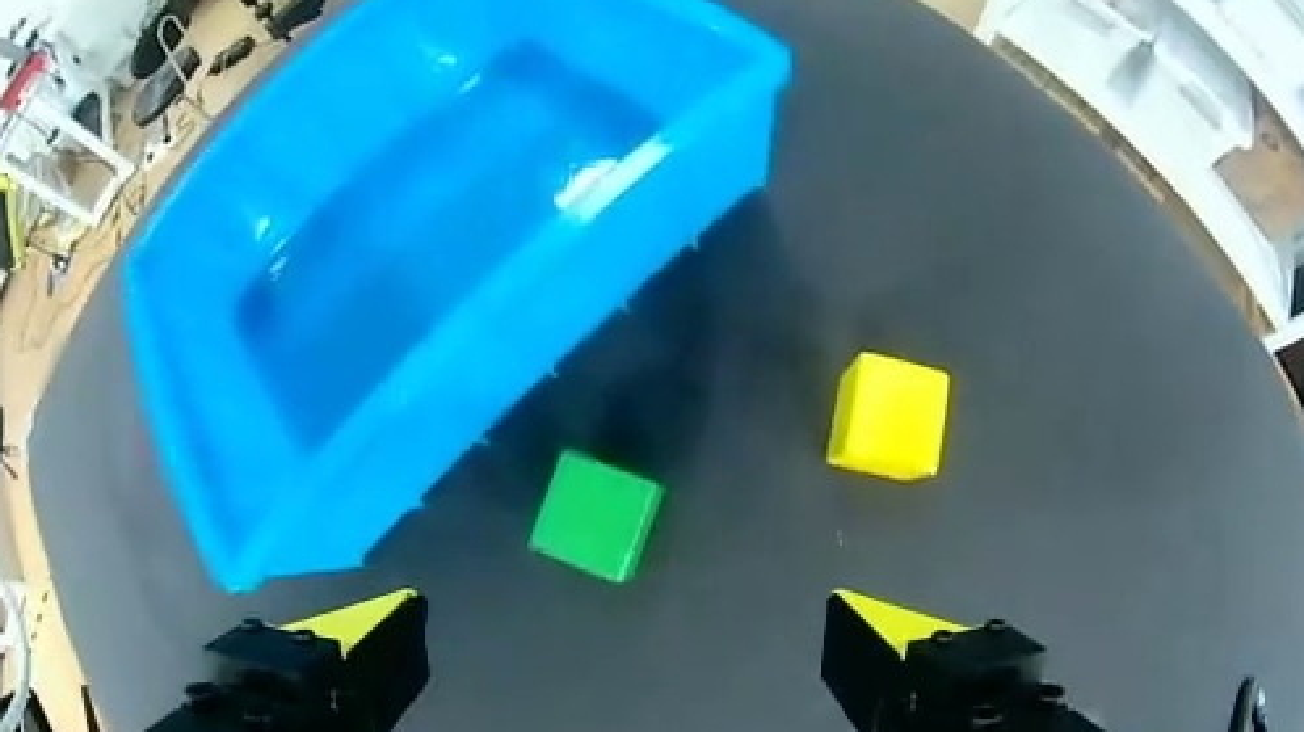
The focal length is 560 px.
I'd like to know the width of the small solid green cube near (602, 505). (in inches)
roughly 1.2 inches
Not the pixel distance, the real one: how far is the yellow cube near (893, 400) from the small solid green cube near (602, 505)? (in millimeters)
roughly 87 millimeters
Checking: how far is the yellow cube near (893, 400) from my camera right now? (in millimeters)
roughly 144 millimeters
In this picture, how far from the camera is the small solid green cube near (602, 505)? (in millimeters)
roughly 156 millimeters
